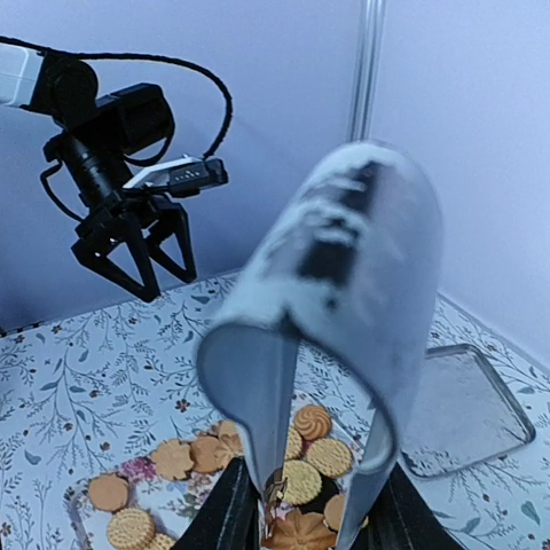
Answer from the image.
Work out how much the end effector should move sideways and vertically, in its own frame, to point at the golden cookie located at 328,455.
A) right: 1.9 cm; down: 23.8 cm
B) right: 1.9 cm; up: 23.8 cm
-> A
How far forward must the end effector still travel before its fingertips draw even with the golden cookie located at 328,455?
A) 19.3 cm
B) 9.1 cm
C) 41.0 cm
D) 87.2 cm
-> A
